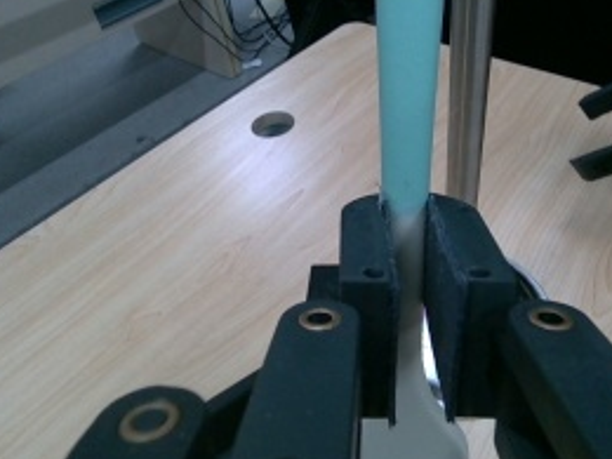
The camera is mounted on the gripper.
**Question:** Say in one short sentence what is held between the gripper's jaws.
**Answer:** A utensil with a teal handle and a pale lower part is between the gripper's jaws.

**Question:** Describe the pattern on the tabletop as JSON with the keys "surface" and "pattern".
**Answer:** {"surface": "tabletop", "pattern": "wood grain"}

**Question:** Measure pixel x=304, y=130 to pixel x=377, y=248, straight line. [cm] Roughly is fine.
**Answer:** 49

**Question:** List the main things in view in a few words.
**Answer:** Black gripper, teal-handled utensil, metal rod, wooden table, cables

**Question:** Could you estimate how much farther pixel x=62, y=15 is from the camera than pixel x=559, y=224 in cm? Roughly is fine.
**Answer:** 97

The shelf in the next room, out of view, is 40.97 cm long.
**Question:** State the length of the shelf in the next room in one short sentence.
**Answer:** The shelf in the next room is 40.97 cm long.

